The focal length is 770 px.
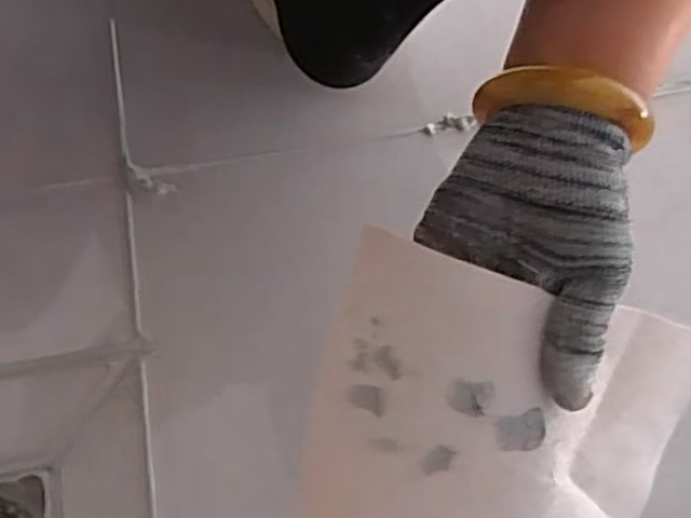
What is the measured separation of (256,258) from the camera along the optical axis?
0.491 metres

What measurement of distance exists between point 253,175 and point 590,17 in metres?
0.264

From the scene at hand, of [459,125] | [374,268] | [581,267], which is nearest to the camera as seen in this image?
[581,267]

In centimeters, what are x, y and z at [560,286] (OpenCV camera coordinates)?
(8.6, 1.1, 30.6)

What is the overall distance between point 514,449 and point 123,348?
0.263 meters

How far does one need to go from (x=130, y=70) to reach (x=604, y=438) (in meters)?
0.394

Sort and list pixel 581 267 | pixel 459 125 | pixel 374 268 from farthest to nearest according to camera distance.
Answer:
pixel 459 125, pixel 374 268, pixel 581 267

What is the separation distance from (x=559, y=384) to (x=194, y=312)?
25.2cm

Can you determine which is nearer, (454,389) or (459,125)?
(454,389)

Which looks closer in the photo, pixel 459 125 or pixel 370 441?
pixel 370 441

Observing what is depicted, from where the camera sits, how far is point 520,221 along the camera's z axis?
0.999ft

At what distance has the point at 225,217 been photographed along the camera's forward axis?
19.81 inches

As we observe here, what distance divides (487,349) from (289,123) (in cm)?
27.6

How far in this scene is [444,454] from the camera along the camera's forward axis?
1.024 ft

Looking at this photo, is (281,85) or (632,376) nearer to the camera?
(632,376)

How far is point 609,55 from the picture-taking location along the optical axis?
0.988 feet

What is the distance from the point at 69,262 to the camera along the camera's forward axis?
34.88 inches

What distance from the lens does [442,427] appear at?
1.023 ft

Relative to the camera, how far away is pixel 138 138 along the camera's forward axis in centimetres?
51.9

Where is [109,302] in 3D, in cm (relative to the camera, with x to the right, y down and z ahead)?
(-27.6, 5.1, 89.8)

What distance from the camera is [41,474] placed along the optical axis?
17.78 inches

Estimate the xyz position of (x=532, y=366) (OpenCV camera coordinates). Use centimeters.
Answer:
(7.7, 4.4, 31.1)

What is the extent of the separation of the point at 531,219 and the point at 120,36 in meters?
0.368
